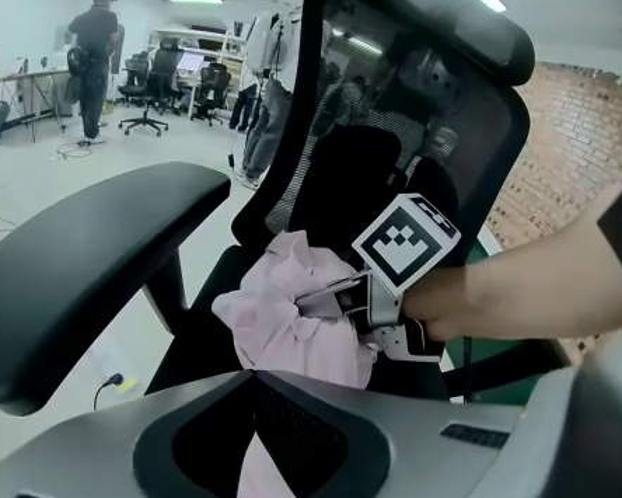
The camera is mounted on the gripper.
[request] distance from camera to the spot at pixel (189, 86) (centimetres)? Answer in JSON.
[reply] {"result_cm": 307.6}
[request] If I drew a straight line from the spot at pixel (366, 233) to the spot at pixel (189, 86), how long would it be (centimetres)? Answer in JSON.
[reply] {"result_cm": 482.4}
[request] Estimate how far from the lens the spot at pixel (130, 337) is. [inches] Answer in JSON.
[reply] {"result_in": 21.2}
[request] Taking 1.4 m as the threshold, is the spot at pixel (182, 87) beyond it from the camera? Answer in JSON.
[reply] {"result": true}
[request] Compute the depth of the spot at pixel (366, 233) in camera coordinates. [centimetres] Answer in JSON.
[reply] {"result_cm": 19.0}
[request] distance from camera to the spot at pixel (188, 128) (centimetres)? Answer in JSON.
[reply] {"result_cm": 259.3}
